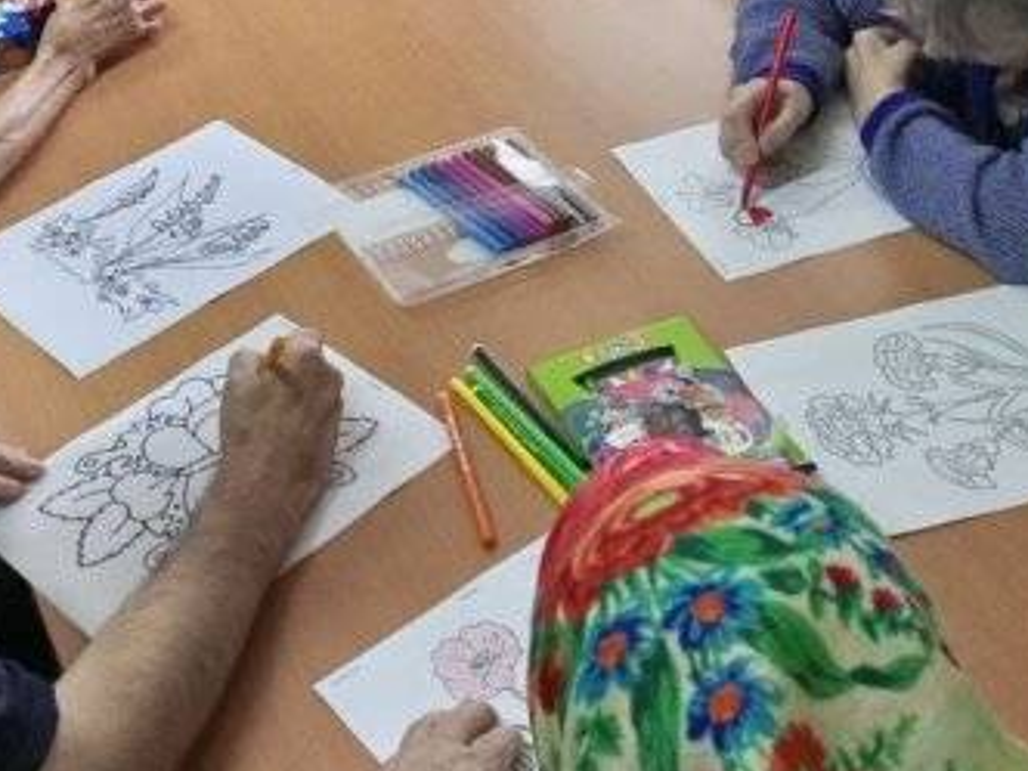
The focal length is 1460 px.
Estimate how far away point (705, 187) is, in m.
1.41
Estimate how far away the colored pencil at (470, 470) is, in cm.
113.0
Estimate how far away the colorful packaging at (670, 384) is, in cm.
118.7
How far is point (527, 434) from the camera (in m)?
1.16
